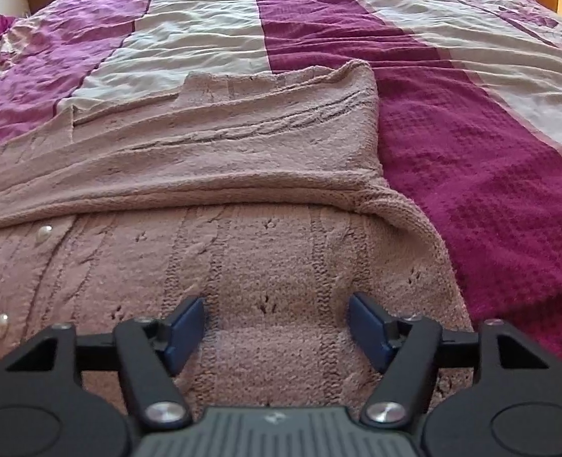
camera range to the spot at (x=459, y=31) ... 40.0 centimeters.
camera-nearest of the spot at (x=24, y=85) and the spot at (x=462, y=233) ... The spot at (x=462, y=233).
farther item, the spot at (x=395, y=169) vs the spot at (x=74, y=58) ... The spot at (x=74, y=58).
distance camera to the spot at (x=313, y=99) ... 29.2 centimeters.
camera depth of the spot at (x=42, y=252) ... 18.9 centimeters.
